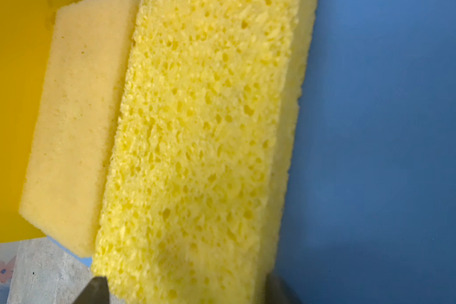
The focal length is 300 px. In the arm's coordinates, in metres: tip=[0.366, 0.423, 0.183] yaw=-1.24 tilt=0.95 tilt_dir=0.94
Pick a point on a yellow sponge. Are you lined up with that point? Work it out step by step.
Yellow sponge: pixel (201, 157)
Where the gripper would land if it went straight down: (182, 293)
Error right in the picture ~ 0.006 m
Error up in the picture ~ 0.040 m
Picture right, in the arm's axes = (cos(yaw), sin(yaw)) = (cos(-1.24), sin(-1.24)) = (0.325, -0.946)
Picture up, in the arm's axes = (-sin(yaw), cos(yaw)) = (0.946, 0.325)
Move = error right * picture right + error up * picture up = 0.006 * (0.325, -0.946) + 0.040 * (0.946, 0.325) = (0.040, 0.007) m
New position = tip + move = (0.366, 0.423) + (0.040, 0.007) = (0.406, 0.430) m
Length of the move = sqrt(0.040**2 + 0.007**2) = 0.041 m
Lined up (within 0.02 m)? 0.041 >= 0.02, so no
